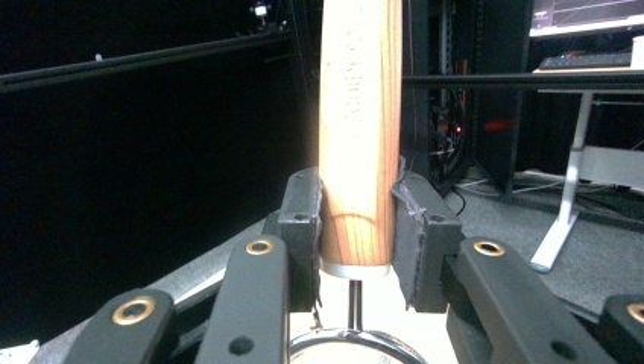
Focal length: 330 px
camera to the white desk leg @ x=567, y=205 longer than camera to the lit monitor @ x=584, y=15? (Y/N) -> Y
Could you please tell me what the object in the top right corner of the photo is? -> It is a lit computer monitor.
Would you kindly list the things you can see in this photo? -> I can see a black gripper, a wooden handle with a metal rod and loop, a desk with a pale leg, a screen, a keyboard, cables and a grey floor.
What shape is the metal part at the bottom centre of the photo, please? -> It is a curved, ring-like loop.
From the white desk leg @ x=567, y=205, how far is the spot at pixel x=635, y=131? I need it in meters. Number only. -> 0.38
